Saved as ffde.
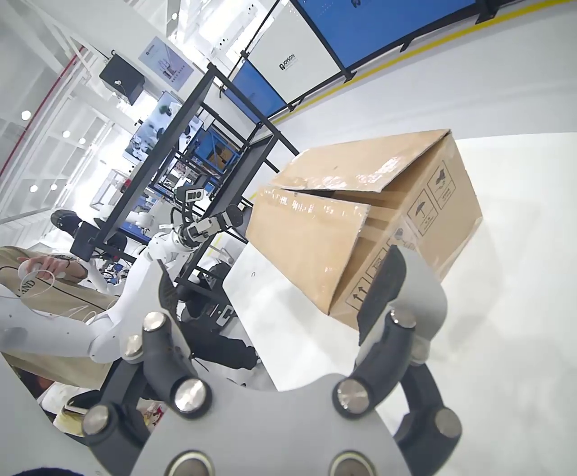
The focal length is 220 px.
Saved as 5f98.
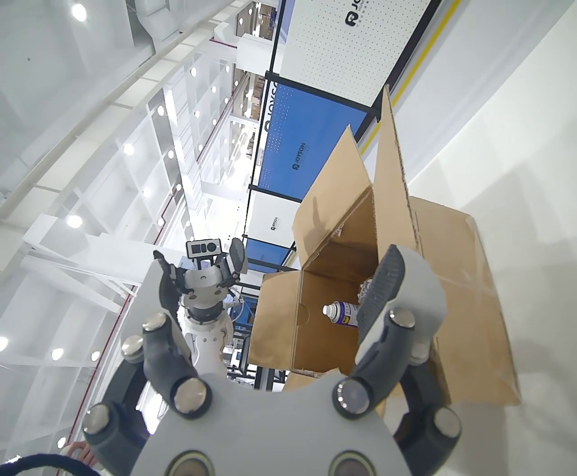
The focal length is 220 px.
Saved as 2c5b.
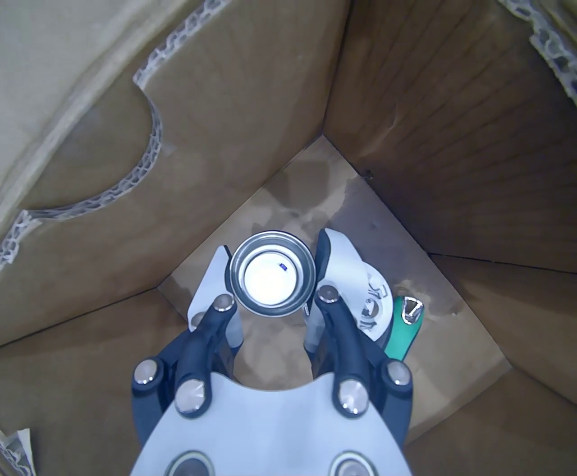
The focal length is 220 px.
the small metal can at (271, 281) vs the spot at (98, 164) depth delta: 4 cm
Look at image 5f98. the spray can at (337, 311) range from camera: 41 cm
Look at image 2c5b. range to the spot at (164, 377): 7 cm
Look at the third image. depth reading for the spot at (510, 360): 18 cm
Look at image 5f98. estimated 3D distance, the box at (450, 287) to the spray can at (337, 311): 21 cm
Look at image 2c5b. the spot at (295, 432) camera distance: 5 cm
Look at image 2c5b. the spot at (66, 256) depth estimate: 8 cm
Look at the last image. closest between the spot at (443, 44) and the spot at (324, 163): the spot at (443, 44)
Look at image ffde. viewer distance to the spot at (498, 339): 23 cm
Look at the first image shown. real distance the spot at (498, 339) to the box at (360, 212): 22 cm
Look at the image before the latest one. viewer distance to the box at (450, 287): 23 cm
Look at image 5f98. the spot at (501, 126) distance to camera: 27 cm
